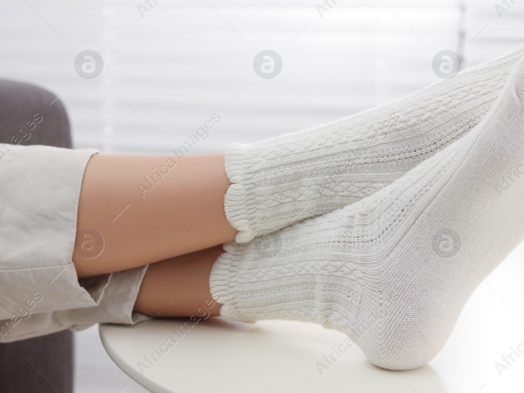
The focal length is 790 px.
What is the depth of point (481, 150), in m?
0.481
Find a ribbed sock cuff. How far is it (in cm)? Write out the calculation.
Position in the image: (239, 193)
Endpoints: (234, 143), (244, 241)
Apparent size = sqrt((244 - 234)^2 + (241 - 143)^2) = 99 px
Physical size ≈ 6.9 cm
Distance from the camera = focal length * physical size / apparent size = 790 * 6.9 / 99 = 55.1 cm
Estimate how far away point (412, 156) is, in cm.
57.7
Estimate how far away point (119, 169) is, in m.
0.565
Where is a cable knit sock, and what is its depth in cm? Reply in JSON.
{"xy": [393, 130], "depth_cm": 57.8}
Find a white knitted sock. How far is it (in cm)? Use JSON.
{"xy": [419, 228], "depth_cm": 51.0}
